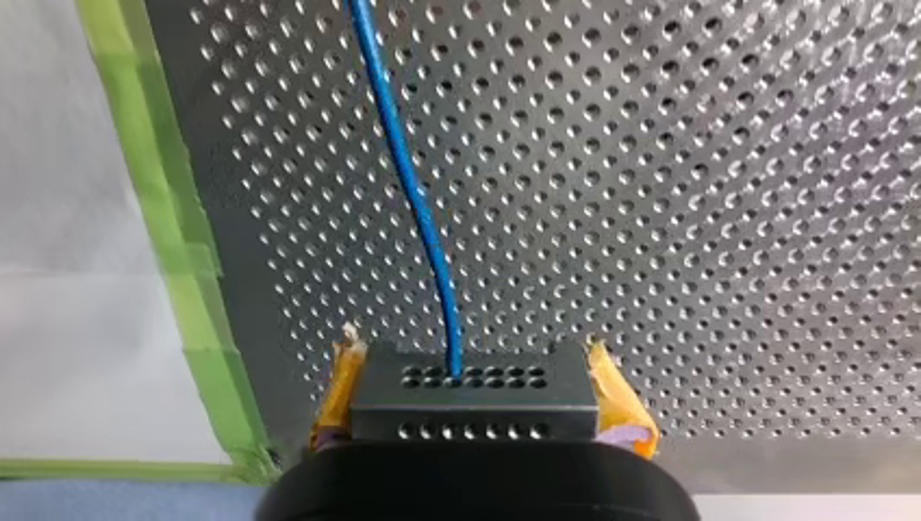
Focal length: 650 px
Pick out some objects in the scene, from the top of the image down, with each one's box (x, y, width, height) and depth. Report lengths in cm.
- perforated metal sheet: [150, 0, 771, 491], 38.0 cm
- green tape: [0, 0, 274, 482], 36.9 cm
- white paper sheet: [0, 0, 228, 462], 51.3 cm

